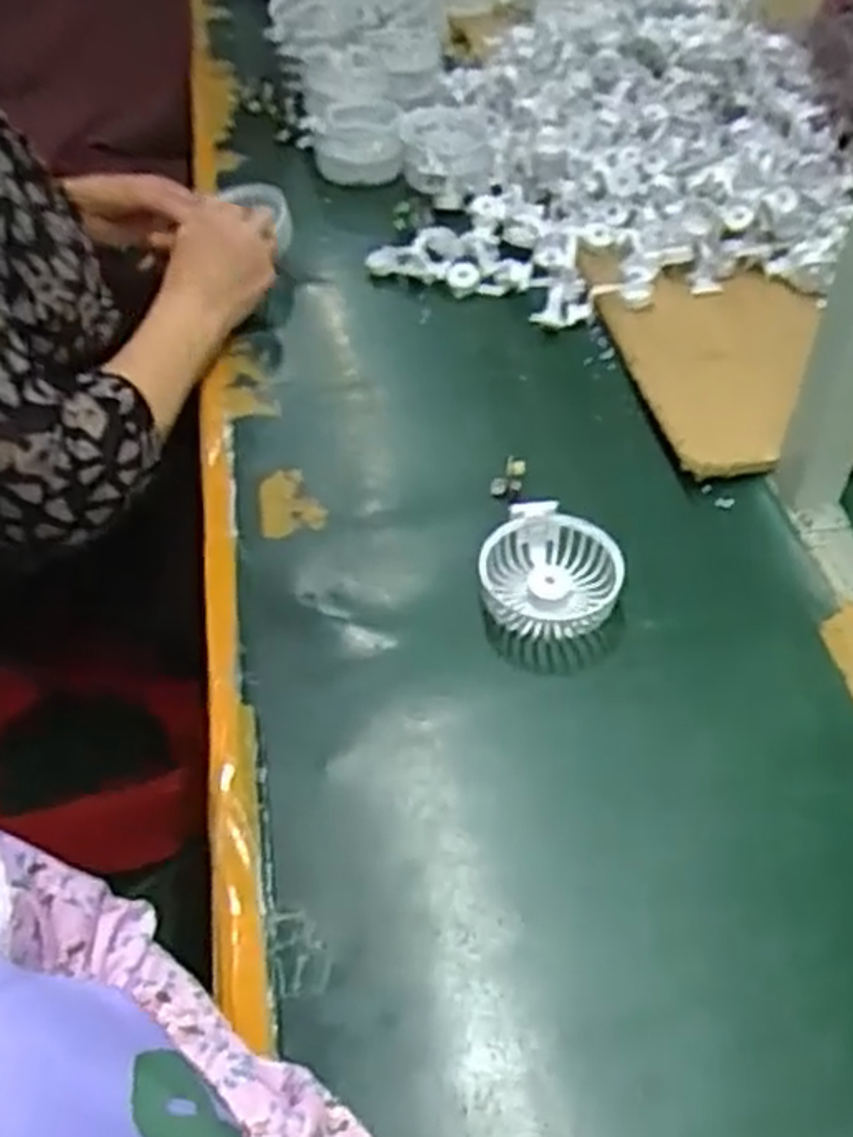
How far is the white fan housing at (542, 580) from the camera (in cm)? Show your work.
Edges: (477, 571), (626, 571)
Real size ≈ 9.6 cm
Size in the image = 626 − 477 = 149 px
Focal length ≈ 1020 px
Depth = focal length × real size / size in the image = 1020 × 9.6 / 149 = 65.7 cm
